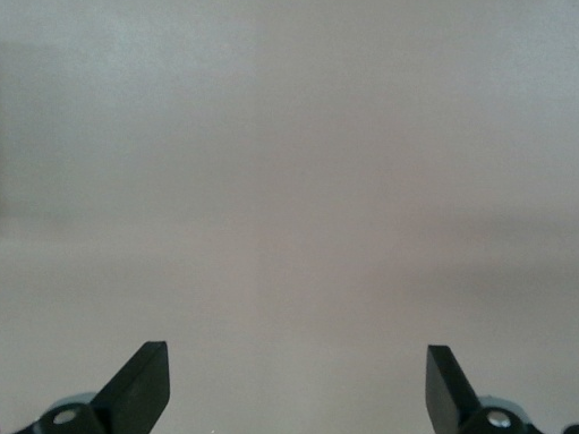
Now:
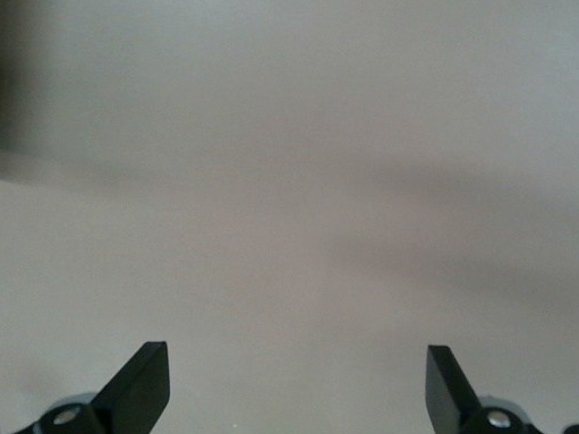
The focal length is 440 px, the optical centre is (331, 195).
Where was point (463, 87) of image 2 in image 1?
[328, 83]
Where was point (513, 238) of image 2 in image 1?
[410, 201]
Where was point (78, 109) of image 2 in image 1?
[25, 168]
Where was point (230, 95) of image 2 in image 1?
[143, 131]
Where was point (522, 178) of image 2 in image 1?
[401, 147]
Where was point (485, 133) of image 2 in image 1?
[357, 116]
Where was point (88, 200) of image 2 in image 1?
[46, 243]
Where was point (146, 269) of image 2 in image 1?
[105, 294]
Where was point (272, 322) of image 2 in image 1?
[222, 320]
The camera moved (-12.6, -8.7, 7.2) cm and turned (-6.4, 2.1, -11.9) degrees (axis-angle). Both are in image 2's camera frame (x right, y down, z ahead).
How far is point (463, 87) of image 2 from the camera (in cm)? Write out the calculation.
Match in image 1: (328, 83)
Lens distortion: small
Without the rotation = (328, 83) rotated by (6.4, -2.1, 11.9) degrees = (341, 29)
Shift in x = 341 - 463 = -122 px
Pixels from centre = 341 - 331 = 10 px
Depth = (focal length * move right - pixels from centre * move ahead) / shift = (440 * (-12.6) - 10 * 7.2) / (-122) = (-5544 - 72) / (-122) = -5616 / (-122) = 46.0 cm
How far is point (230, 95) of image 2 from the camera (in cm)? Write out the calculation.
Match in image 1: (143, 131)
Lens distortion: small
Without the rotation = (143, 131) rotated by (6.4, -2.1, 11.9) degrees = (141, 37)
Shift in x = 141 - 230 = -89 px
Pixels from centre = 141 - 331 = -190 px
Depth = (focal length * move right - pixels from centre * move ahead) / shift = (440 * (-12.6) - (-190) * 7.2) / (-89) = (-5544 - (-1368)) / (-89) = -4176 / (-89) = 46.9 cm
